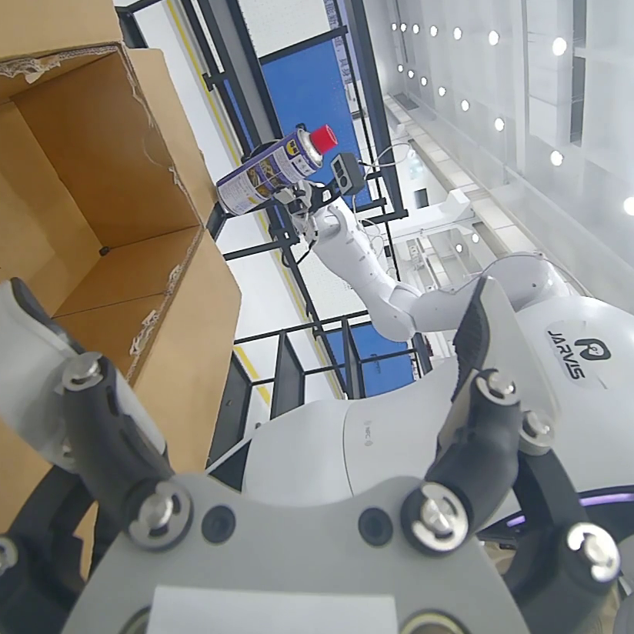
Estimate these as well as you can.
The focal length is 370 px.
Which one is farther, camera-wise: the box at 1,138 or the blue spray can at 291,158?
the blue spray can
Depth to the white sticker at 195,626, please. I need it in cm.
4.6 centimeters
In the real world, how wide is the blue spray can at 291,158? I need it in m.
0.063 meters
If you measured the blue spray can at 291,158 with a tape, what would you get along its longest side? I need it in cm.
19.9 centimeters
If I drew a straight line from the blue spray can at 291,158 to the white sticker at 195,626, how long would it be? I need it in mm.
532 millimeters
